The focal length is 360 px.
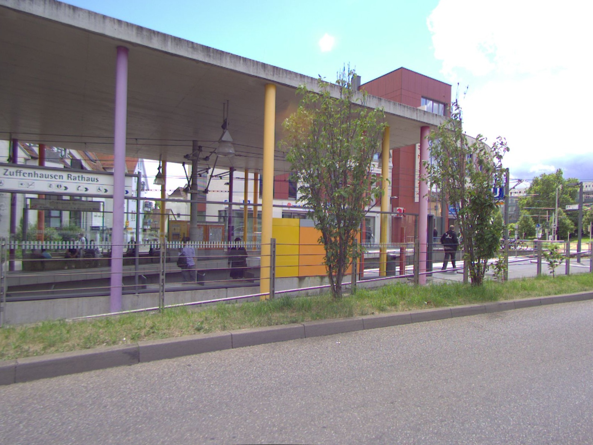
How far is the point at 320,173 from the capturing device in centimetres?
685

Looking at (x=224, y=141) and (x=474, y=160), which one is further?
(x=224, y=141)

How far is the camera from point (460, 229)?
8.63 metres

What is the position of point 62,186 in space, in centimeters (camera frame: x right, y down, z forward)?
(-481, -71, 724)

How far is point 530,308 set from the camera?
23.9ft

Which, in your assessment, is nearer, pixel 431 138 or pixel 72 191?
pixel 72 191

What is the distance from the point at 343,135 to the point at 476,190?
395 centimetres

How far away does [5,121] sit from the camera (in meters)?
13.7

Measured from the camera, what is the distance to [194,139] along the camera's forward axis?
14.6 meters

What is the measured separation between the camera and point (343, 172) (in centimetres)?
627

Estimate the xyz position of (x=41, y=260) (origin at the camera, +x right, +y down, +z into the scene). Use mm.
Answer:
(-11769, 1676, 16190)

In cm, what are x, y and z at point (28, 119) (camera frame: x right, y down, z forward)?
(-1025, -378, 1339)

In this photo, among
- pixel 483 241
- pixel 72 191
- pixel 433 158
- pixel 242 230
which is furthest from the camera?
pixel 242 230

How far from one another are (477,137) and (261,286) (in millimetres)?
6117

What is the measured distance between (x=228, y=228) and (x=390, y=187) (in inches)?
771

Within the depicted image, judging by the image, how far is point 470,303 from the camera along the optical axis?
6.66m

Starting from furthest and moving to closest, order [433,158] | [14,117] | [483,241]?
[14,117], [433,158], [483,241]

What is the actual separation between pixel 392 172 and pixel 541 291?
91.5 ft

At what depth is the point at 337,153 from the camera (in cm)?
609

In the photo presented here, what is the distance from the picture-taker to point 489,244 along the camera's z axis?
819cm

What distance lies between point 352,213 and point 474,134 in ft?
14.3

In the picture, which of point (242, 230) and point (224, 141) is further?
point (242, 230)

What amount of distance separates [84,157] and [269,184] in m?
37.2
